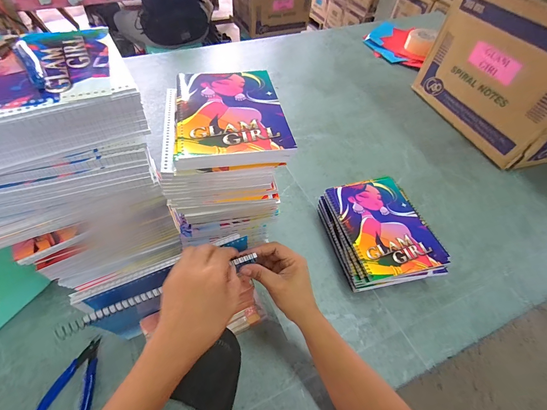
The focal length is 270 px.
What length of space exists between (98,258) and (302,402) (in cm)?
39.3

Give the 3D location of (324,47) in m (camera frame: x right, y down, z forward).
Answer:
(0.204, -0.634, 1.145)

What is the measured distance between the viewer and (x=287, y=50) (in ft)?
3.710

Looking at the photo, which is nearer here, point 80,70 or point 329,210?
point 80,70

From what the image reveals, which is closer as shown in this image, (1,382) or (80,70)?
(80,70)

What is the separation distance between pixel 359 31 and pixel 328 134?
2.612 feet

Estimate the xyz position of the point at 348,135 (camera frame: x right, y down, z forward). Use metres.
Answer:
(0.210, -0.195, 0.788)

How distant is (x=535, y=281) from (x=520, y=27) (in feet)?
1.851

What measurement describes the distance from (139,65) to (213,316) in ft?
3.532

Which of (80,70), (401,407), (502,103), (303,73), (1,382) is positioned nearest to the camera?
(80,70)

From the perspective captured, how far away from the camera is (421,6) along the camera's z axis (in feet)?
7.145

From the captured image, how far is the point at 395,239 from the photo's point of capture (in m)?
0.487

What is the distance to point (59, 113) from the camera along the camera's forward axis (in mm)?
245

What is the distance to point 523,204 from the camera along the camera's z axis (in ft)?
2.165

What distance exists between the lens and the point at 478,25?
2.445 ft

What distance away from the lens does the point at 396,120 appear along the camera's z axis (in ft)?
2.761

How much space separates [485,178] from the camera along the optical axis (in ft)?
2.333

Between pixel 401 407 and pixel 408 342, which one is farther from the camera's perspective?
pixel 408 342

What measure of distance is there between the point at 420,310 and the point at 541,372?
60.46 inches

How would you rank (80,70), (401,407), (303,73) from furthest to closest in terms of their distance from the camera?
(303,73)
(401,407)
(80,70)

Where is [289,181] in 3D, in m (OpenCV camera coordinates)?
(0.037, -0.054, 0.661)

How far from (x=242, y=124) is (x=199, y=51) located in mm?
940

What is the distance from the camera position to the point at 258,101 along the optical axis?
0.405 meters
